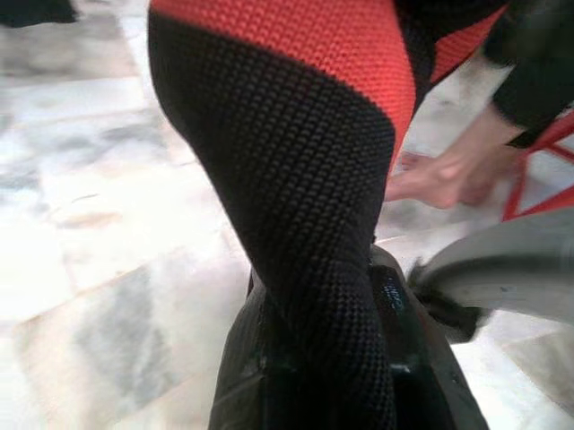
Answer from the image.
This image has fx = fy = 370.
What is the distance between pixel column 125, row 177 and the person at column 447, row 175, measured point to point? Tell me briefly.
~28.3 inches
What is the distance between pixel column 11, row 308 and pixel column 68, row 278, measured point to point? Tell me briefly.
~4.3 inches
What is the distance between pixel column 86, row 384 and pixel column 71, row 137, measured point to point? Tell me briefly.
~21.7 inches
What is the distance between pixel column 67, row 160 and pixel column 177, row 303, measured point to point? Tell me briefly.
~16.6 inches
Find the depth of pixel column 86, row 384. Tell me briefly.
Roughly 26.8 inches from the viewpoint.
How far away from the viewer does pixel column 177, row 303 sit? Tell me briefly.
About 30.1 inches.
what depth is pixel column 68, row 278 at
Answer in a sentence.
I'd estimate 29.2 inches.
